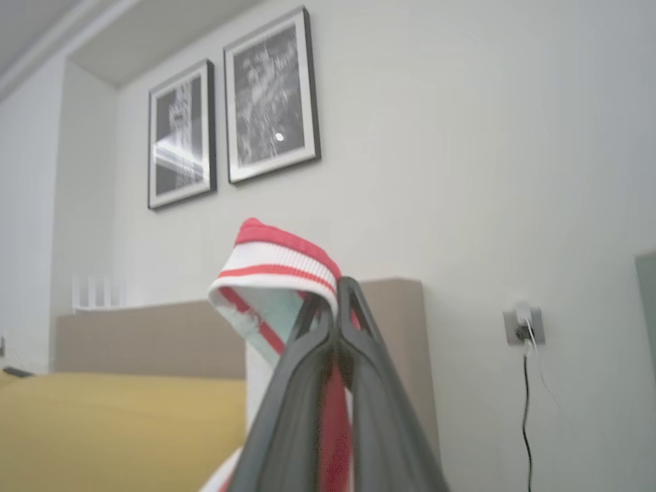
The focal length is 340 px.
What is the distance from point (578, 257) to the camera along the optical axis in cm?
81.3

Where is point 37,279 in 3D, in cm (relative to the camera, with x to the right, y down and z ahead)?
(-129.1, 14.7, 145.0)

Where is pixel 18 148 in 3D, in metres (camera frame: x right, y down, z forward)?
(-1.634, -0.517, 1.733)

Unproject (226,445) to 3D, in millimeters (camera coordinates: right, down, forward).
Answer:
(-167, 328, 529)

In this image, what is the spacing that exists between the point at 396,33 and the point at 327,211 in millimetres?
638

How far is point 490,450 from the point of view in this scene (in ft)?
2.686

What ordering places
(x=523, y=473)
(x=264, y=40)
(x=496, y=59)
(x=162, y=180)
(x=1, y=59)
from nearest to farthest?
(x=523, y=473)
(x=496, y=59)
(x=264, y=40)
(x=162, y=180)
(x=1, y=59)

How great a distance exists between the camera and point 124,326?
114.3cm

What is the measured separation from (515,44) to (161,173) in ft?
4.693

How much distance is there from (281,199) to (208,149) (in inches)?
16.63

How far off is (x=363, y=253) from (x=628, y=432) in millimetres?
796

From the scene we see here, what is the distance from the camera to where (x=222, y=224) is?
1.357 metres

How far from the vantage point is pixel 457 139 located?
3.252ft

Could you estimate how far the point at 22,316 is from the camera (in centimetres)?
148.4

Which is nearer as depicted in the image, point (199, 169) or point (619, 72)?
point (619, 72)

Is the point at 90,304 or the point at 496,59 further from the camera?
the point at 90,304

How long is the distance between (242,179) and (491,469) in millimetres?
1217

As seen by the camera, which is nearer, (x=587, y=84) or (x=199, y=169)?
(x=587, y=84)

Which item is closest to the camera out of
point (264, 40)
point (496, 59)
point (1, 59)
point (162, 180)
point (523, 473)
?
point (523, 473)

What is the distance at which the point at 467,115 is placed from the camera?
0.988 meters

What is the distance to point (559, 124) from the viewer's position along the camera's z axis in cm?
87.6

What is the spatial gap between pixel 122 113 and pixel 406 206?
1633 mm

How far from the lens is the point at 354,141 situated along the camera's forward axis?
1145 millimetres
